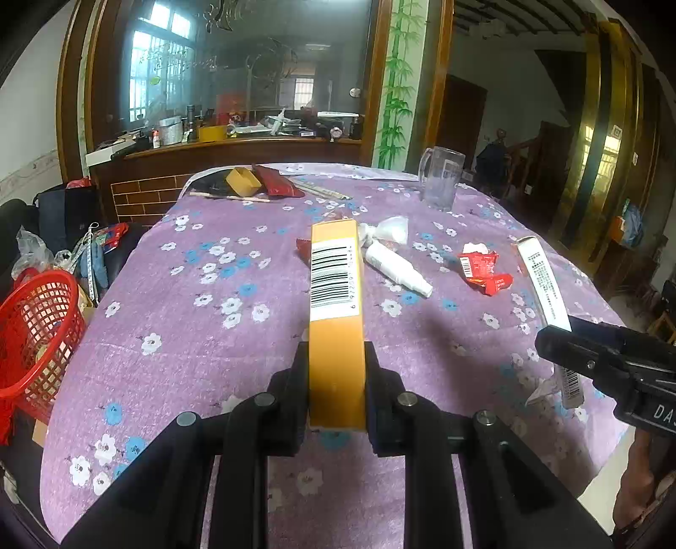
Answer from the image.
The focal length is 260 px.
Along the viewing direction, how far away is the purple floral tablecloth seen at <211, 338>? About 21.9cm.
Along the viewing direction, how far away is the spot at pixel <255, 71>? About 73.7cm.
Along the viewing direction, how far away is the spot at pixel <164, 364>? About 18.6cm.
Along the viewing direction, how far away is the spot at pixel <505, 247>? About 46.2cm.
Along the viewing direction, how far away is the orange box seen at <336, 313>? About 11.1cm.
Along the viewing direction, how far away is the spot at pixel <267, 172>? About 55.1cm.
